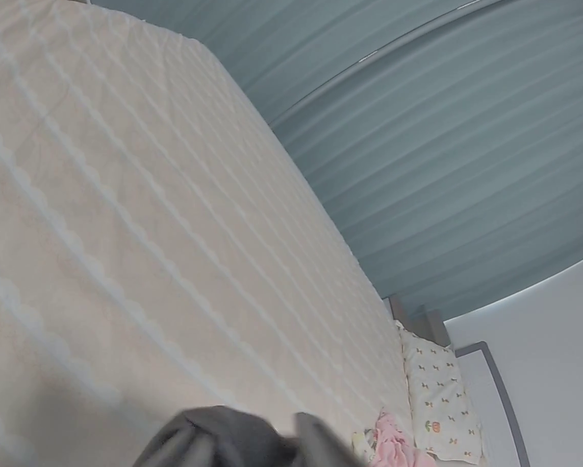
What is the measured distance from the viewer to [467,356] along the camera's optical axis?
1292 mm

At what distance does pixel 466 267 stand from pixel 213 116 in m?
1.642

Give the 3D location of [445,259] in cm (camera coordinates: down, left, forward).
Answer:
(13.3, -94.7, 152.4)

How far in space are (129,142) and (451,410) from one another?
1.443m

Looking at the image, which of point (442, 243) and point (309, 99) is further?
point (442, 243)

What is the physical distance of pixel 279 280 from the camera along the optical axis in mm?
491

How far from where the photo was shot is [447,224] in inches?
56.38

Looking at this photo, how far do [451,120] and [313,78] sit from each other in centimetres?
70.0

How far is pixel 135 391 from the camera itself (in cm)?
17.5

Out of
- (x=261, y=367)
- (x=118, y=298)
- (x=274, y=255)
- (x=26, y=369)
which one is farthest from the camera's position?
(x=274, y=255)

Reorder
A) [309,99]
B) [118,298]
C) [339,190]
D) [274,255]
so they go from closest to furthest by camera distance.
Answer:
[118,298] < [274,255] < [309,99] < [339,190]

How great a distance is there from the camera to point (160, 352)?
0.708 ft

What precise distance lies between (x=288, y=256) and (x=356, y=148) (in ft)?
3.213

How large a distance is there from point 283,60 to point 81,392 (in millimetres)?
1458

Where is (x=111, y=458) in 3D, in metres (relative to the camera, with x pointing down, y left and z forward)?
(0.165, 0.133, 0.125)

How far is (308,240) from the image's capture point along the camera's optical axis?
75.5cm

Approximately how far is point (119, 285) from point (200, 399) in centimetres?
14.2

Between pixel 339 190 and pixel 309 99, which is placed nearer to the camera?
pixel 309 99

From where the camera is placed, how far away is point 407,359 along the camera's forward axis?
1159 millimetres

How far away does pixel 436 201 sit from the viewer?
139.4cm

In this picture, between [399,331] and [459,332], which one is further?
[459,332]

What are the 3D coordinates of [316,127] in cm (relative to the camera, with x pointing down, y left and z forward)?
(-54.0, -13.3, 134.8)

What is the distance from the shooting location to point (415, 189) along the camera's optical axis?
54.65 inches
